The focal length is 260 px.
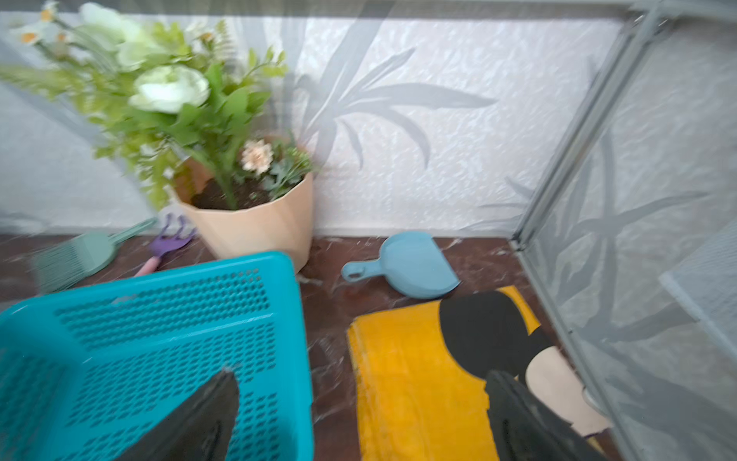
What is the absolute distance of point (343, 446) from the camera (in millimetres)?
319

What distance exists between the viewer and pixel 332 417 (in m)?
0.34

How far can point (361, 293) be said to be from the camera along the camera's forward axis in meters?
0.46

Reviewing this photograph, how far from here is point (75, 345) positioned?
1.171 feet

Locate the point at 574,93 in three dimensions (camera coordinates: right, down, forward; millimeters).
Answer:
(332, -207, 432)

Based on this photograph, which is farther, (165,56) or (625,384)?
(625,384)

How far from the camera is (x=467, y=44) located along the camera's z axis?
391mm

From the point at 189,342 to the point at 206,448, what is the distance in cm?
40.2

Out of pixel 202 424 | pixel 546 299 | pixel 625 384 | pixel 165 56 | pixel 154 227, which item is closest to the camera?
pixel 202 424

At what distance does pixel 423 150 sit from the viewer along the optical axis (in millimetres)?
501

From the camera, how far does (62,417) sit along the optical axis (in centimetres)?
32.5

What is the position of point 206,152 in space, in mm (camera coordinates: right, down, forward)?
(-210, -94, 333)

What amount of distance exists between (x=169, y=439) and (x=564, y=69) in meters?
0.57

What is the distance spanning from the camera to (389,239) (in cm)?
52.7

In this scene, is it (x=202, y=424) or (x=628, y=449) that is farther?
(x=628, y=449)

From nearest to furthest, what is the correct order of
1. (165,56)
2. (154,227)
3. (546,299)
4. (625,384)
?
(165,56)
(625,384)
(546,299)
(154,227)

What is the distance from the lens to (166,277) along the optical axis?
35.3 cm

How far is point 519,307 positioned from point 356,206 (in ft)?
1.13

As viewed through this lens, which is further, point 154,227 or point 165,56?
point 154,227

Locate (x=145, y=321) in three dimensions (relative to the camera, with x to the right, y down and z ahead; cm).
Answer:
(-32.7, 12.4, 37.3)

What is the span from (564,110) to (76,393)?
0.84m

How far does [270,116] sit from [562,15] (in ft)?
1.47

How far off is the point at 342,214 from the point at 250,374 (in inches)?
12.87
